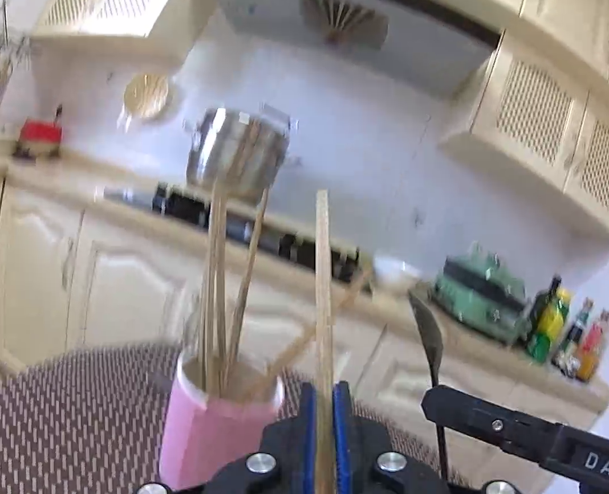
Not the pixel distance, the real one: how far is the spot at (246, 156) from the spot at (346, 229)? Use a full sentence. The direct distance between the spot at (246, 156) and the spot at (346, 229) works out to 51.0 cm.
checking depth order, the spot at (346, 229) or the spot at (329, 470) nearer the camera? Use a full sentence. Of the spot at (346, 229) and the spot at (329, 470), the lower depth value goes to the spot at (329, 470).
Now determine: the spot at (488, 150) or the spot at (458, 404), which is farther from the camera? Use a full sentence. From the camera's viewpoint, the farther of the spot at (488, 150) and the spot at (458, 404) is the spot at (488, 150).
How far does the spot at (246, 156) lie from the point of view of this shot? Use a full sentence. The camera sees the spot at (246, 156) at a depth of 98.0 cm.
Distance of the spot at (171, 80) from the lens? Use a full sentence. The distance from the camera to the spot at (171, 80) is 132.1 cm.
depth of the spot at (423, 238)
Use a full sentence. The spot at (423, 238) lies at roughly 129.9 cm from the camera.
